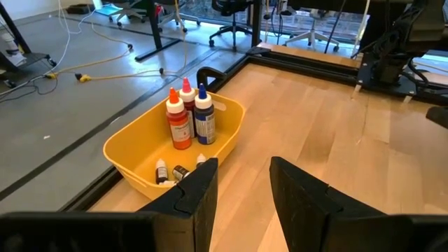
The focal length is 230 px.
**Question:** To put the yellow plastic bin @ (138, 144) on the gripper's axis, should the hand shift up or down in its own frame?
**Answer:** down

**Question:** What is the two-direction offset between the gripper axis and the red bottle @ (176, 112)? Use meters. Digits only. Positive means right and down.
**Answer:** [-0.092, 0.047]

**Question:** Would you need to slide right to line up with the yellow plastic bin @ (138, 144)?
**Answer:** No

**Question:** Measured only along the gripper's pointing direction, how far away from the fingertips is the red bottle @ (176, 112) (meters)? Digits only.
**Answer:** 0.261

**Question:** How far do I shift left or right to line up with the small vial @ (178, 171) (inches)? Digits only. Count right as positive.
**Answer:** -3.4

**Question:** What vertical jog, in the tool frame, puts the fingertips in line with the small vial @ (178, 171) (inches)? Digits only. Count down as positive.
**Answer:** 5.3

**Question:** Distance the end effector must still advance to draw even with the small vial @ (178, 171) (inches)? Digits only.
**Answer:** 8.6

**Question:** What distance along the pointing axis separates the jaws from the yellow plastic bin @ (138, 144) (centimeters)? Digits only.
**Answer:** 25.2

